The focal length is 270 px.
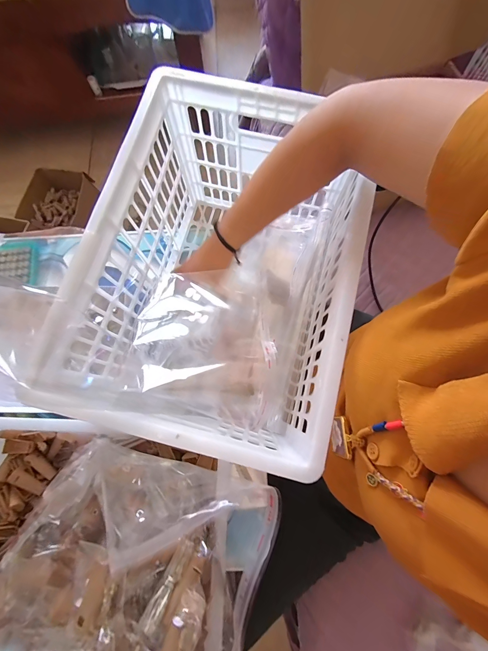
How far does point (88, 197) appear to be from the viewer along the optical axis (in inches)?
45.70

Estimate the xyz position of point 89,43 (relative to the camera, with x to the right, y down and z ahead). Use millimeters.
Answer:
(-554, -1010, 1021)

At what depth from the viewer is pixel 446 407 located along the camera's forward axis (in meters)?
0.179

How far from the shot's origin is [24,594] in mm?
244

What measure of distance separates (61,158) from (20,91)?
25.5 cm

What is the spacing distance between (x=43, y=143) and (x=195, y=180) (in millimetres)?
1317

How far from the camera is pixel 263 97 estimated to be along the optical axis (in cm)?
35.0

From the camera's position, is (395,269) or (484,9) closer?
(395,269)

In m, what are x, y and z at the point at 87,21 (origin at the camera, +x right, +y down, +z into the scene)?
(-0.526, -1.025, 0.963)

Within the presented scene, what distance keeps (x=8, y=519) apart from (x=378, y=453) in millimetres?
495

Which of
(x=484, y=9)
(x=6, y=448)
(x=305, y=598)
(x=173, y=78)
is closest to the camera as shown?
(x=173, y=78)

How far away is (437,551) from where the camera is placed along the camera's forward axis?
7.34 inches

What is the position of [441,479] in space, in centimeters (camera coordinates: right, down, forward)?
(14.6, 11.4, 19.0)

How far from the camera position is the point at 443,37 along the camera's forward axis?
91.9 centimetres

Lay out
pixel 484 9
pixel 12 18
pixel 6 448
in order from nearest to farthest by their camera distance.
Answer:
pixel 6 448
pixel 484 9
pixel 12 18

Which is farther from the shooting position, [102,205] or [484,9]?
[484,9]

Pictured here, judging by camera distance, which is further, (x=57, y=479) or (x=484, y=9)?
(x=484, y=9)

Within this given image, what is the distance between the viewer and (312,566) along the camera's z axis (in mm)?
411

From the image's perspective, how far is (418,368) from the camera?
0.202 m

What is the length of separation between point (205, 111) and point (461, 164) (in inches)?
13.42

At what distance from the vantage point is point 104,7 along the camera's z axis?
0.912m

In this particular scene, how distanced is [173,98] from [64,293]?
30.1cm

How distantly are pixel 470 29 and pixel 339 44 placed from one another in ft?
1.323
